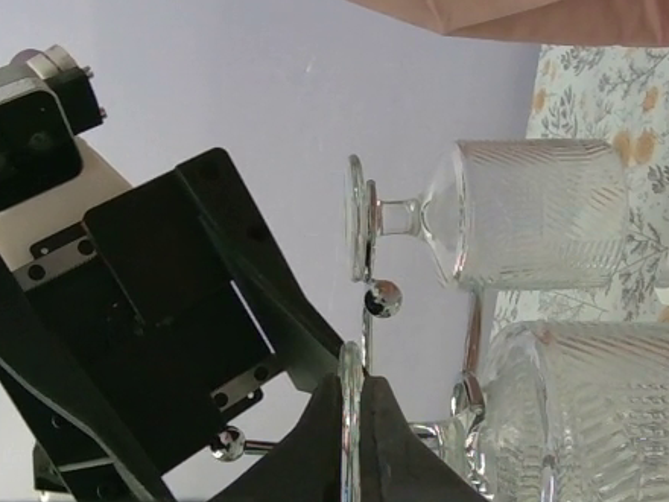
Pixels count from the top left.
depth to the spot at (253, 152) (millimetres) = 841
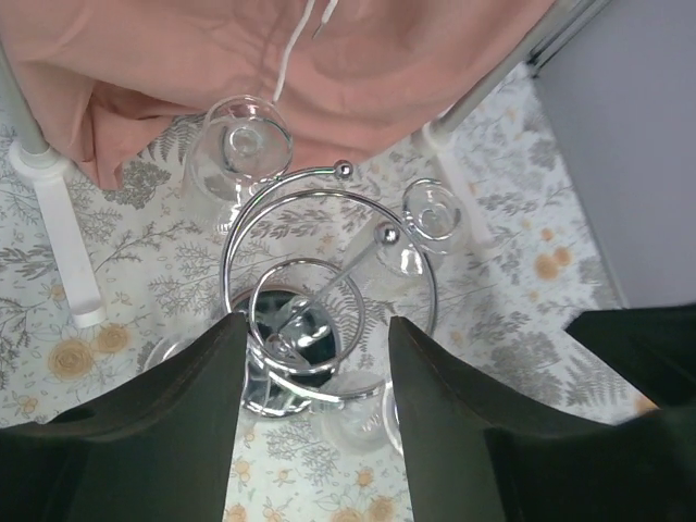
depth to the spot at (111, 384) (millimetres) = 443
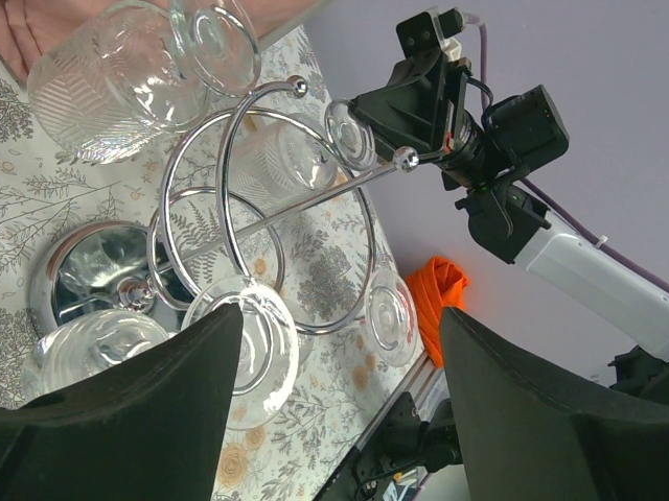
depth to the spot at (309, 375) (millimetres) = 587
